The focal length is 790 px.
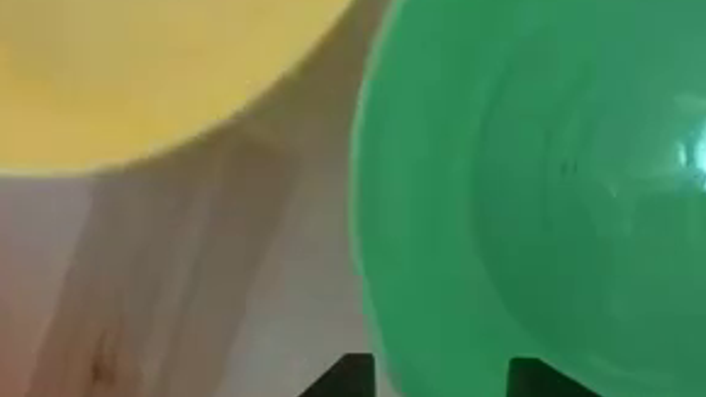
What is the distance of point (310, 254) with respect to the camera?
16.1 cm

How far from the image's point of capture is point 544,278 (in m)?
0.15

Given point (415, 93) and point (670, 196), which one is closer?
point (415, 93)

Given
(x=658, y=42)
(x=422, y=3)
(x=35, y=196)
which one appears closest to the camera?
(x=422, y=3)

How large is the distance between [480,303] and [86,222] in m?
0.08

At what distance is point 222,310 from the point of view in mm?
164

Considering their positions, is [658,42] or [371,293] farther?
[658,42]

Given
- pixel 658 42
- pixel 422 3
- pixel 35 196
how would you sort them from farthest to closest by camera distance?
1. pixel 35 196
2. pixel 658 42
3. pixel 422 3

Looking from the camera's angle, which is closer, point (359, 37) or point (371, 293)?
point (371, 293)

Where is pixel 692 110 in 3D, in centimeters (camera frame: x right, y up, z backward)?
(6.4, 1.6, -14.7)

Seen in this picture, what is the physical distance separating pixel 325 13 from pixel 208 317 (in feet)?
0.26

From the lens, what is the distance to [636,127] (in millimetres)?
149

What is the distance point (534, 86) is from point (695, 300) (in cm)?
5.2

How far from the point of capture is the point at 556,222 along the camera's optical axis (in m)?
0.15

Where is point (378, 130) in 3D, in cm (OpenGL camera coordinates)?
(0.4, 1.0, -11.4)

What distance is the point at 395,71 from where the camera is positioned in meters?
0.11

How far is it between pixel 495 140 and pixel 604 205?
2.5 centimetres

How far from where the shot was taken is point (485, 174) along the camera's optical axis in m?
0.15

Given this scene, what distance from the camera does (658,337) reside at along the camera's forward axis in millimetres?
150

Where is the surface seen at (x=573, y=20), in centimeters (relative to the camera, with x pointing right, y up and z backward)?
(4.1, 3.3, -14.8)

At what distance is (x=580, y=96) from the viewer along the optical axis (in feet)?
0.49

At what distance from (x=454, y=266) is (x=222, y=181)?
0.165ft

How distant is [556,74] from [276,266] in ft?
0.22
